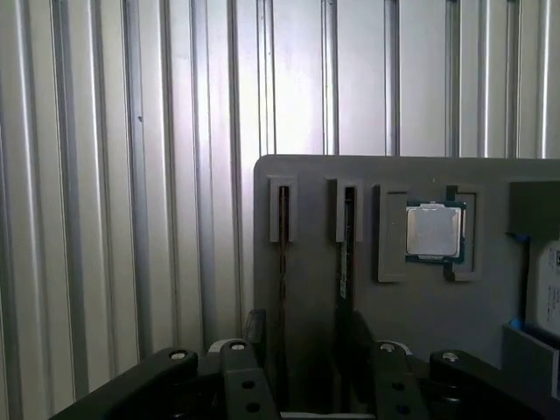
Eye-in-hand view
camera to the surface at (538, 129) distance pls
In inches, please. Approximately 8.7 in.
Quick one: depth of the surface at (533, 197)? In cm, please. 19.5 cm.
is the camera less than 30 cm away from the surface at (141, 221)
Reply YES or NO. YES
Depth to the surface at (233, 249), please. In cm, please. Approximately 21.2 cm.
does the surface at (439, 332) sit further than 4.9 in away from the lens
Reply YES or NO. YES
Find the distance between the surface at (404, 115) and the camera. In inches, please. The depth is 8.4 in.
